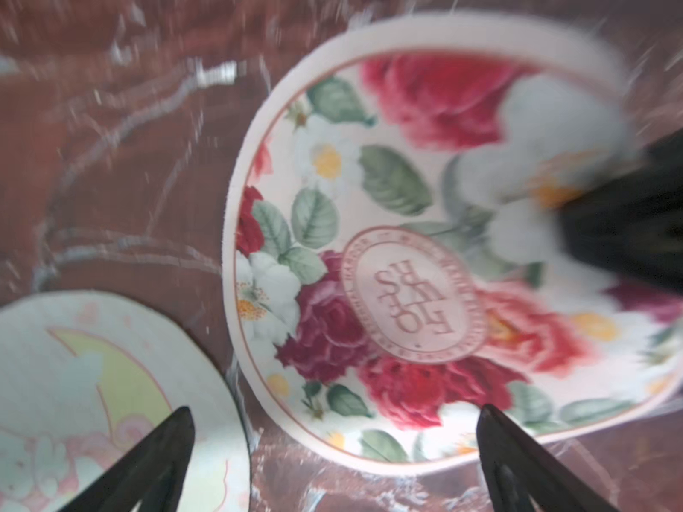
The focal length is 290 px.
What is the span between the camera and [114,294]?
0.478 ft

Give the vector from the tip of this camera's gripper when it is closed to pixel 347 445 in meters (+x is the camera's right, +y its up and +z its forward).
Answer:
(0.005, -0.039, 0.050)

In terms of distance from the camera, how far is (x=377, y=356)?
0.458ft

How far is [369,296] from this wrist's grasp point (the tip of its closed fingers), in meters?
0.046

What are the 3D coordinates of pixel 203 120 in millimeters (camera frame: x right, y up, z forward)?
(-73, 67, 148)

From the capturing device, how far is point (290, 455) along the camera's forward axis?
146 millimetres

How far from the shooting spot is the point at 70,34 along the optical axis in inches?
5.79

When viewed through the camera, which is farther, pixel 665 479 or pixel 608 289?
pixel 665 479

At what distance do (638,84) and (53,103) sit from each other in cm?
30.8

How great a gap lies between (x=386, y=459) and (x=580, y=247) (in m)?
0.128

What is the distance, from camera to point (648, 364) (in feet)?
0.275

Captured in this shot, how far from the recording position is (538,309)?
0.287 ft

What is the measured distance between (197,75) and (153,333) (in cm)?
12.8

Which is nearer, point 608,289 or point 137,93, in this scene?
point 608,289

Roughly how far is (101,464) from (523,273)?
0.206m

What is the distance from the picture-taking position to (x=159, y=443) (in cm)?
7.6

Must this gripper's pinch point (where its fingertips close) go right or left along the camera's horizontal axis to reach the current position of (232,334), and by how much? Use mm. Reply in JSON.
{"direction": "left", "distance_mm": 54}

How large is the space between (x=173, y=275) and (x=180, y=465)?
87mm

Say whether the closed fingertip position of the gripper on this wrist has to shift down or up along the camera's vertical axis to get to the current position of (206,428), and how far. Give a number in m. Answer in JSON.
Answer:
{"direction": "down", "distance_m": 0.032}

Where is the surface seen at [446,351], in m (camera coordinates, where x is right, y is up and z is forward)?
(0.044, -0.037, 0.121)

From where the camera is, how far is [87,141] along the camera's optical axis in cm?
14.6

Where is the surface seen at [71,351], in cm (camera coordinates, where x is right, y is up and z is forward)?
(-13.8, -4.6, 14.3)

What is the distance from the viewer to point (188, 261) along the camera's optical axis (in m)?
0.147

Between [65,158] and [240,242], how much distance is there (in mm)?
103

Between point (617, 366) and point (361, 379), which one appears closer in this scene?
point (617, 366)
